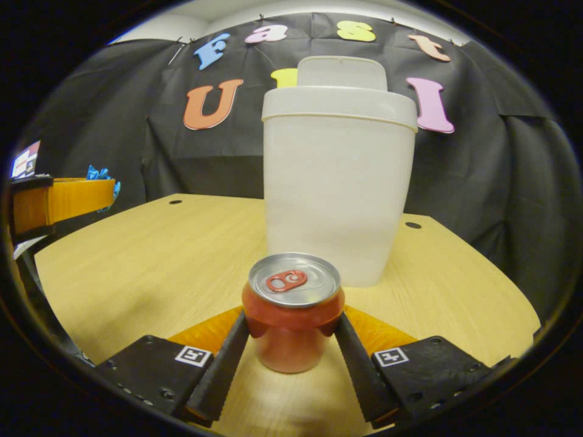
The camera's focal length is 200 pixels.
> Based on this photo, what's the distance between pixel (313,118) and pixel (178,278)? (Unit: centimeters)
31.8 centimetres
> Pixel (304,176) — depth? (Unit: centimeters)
23.0 centimetres
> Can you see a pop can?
yes
